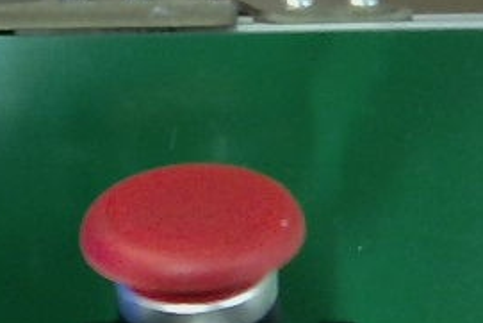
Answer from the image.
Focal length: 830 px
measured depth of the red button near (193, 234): 14 cm
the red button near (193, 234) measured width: 4 cm
